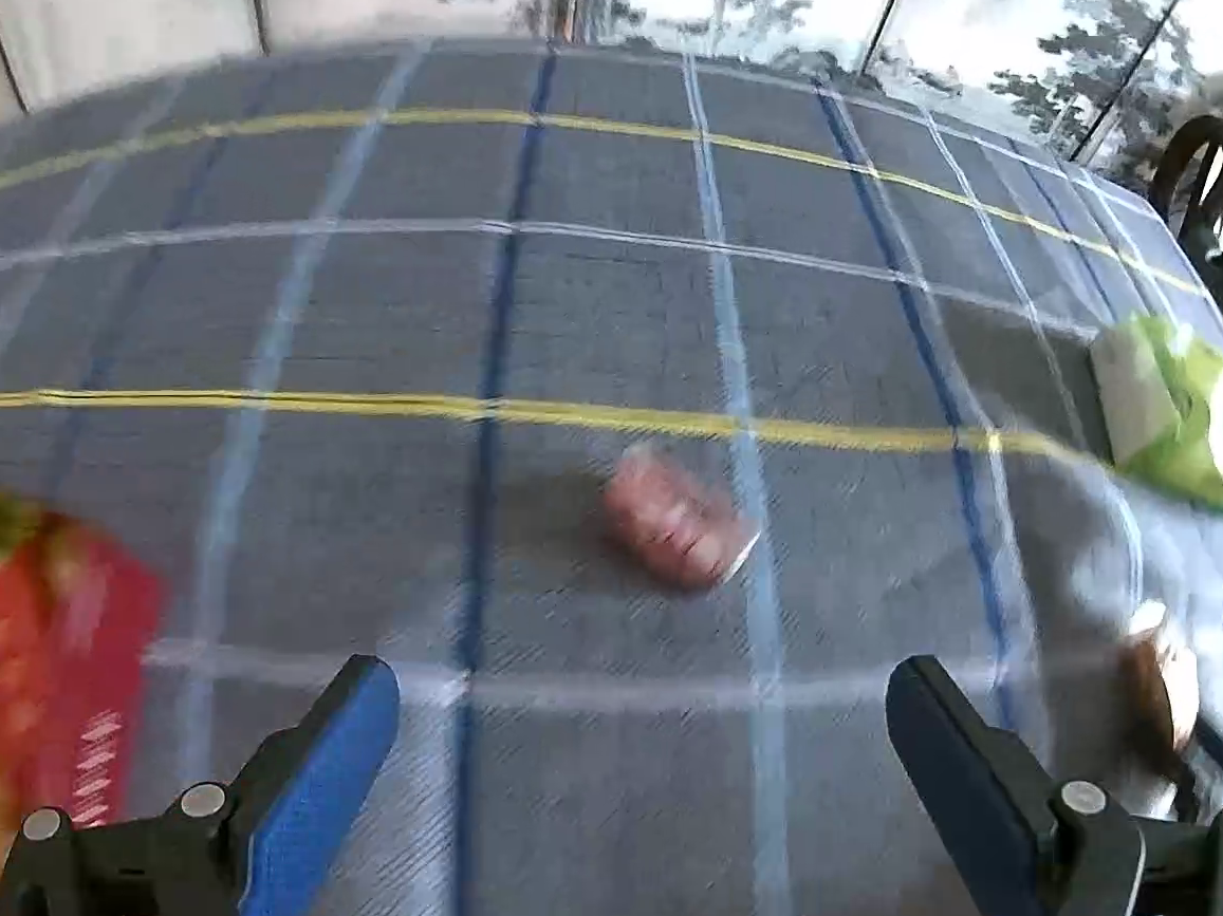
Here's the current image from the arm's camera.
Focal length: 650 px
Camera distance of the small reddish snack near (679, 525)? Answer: Around 210 mm.
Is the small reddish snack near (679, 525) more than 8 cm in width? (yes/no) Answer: No
